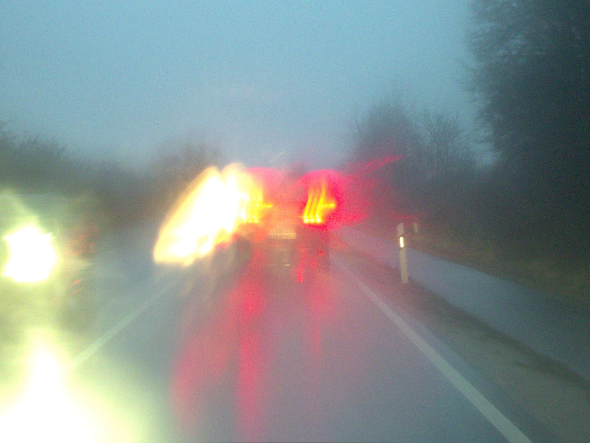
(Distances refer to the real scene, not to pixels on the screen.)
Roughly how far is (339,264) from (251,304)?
1661mm

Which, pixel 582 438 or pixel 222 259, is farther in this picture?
pixel 222 259

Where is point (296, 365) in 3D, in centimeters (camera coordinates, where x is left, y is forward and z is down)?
(-3, 2160, 244)

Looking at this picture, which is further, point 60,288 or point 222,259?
point 222,259

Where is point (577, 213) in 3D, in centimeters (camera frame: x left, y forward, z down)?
(-1297, 5800, -37)

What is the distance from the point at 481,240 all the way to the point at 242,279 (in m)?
25.4

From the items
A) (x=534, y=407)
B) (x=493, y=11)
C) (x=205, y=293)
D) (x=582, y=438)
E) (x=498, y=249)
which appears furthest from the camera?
(x=498, y=249)

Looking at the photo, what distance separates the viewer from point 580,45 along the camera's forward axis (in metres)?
31.6

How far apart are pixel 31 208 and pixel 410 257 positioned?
8903 mm

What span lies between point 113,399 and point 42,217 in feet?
22.4

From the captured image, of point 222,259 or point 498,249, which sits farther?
point 498,249

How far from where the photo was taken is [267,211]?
2174 centimetres

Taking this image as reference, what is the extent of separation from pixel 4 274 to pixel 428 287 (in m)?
9.27

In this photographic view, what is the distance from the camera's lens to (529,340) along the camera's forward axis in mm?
14698

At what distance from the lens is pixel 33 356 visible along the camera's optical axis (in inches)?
611

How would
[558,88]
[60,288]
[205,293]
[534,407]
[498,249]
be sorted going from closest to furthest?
1. [534,407]
2. [60,288]
3. [205,293]
4. [558,88]
5. [498,249]

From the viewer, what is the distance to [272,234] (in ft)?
71.0

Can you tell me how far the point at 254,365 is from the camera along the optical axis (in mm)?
21498

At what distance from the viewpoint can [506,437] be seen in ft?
27.5

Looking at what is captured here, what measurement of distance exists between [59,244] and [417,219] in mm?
8593

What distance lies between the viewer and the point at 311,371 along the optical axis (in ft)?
70.5

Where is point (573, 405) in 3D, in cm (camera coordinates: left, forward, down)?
(-223, 1010, 146)

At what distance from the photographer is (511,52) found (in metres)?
34.1
